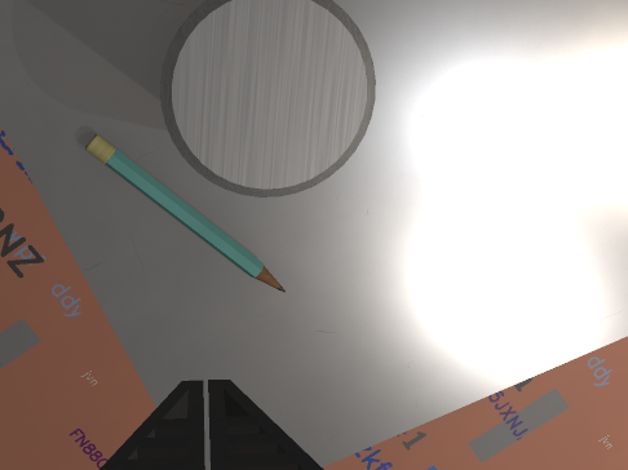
**Is my end effector aligned on the can at pixel (268, 88) inside 30 millimetres? Answer yes or no.**
No

**Need to know: does aligning with the surface at (496, 205) require a leftward move of the jaws? Answer yes or no.**
No

**Distance from the end of the fingers to the pencil at pixel (180, 211), please. Use millimeters.**
185 millimetres

**Along the approach direction, how far must the gripper still advance to reach the can at pixel (268, 88)? Use millimeters.**
82 millimetres

